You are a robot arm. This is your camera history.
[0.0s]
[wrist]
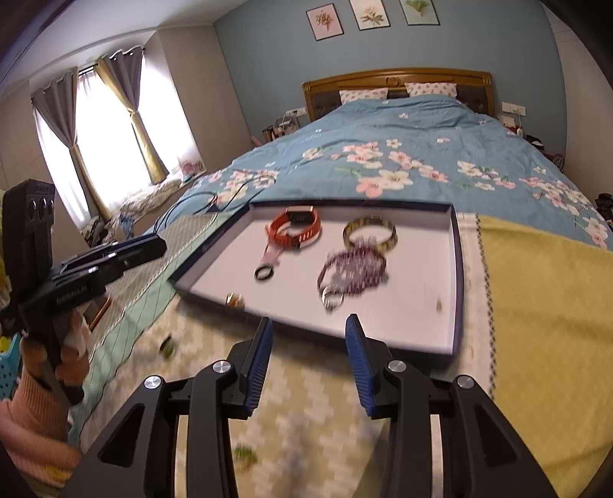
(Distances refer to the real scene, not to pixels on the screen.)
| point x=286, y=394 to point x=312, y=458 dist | 5.3 cm |
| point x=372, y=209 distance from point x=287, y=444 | 25.9 cm |
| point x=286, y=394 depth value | 15.2 cm |
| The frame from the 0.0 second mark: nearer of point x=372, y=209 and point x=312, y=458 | Point x=312, y=458 |
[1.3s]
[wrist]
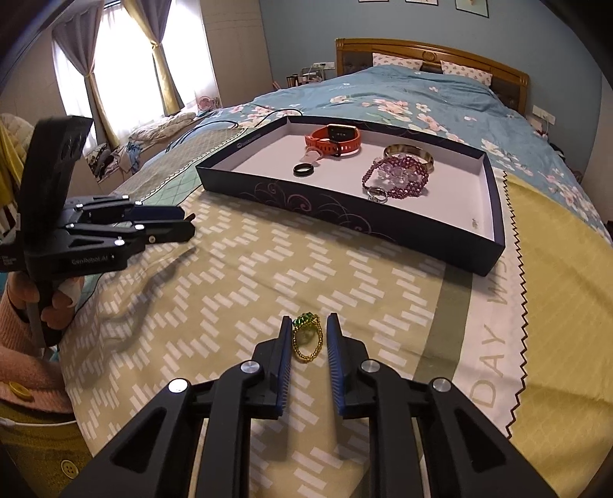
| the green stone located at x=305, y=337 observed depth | 12.6 cm |
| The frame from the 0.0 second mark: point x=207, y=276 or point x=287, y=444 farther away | Point x=207, y=276 |
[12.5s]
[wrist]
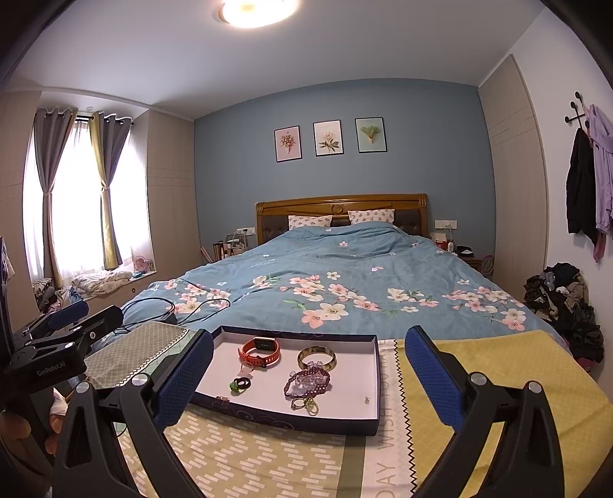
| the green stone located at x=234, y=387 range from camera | 29.2 cm |
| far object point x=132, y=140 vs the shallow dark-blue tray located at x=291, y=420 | Point x=132, y=140 |
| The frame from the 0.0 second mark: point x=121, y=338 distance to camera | 23.0 cm |
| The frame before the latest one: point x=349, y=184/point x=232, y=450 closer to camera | Point x=232, y=450 |
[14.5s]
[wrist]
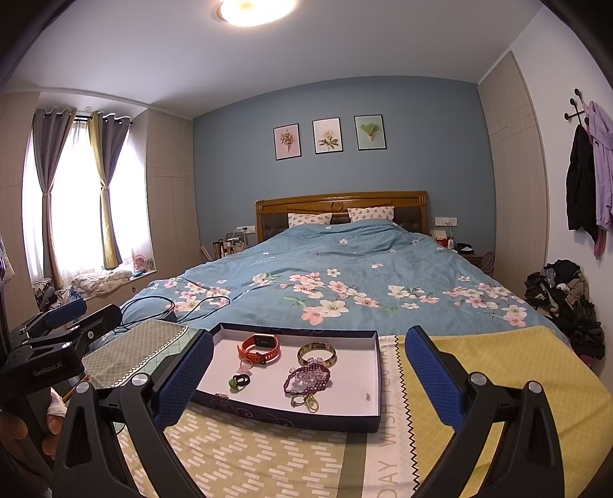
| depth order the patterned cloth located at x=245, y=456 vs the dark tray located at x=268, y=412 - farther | The dark tray |
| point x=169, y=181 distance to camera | 229.7 cm |
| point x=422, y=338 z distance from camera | 9.4 cm |
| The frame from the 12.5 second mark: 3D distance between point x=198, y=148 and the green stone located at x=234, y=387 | 320.7 cm |
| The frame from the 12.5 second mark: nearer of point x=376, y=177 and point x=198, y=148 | Point x=376, y=177 |
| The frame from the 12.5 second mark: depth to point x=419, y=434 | 19.2 cm |
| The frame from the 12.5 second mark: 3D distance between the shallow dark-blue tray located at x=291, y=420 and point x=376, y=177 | 234.4 cm |
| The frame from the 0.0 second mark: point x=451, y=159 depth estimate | 64.0 cm |
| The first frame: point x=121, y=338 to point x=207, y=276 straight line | 15.5 cm |
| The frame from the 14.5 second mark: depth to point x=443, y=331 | 50.6 cm |
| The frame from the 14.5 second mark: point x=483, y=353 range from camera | 28.8 cm |
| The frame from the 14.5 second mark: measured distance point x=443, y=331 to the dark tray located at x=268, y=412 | 47.9 cm |
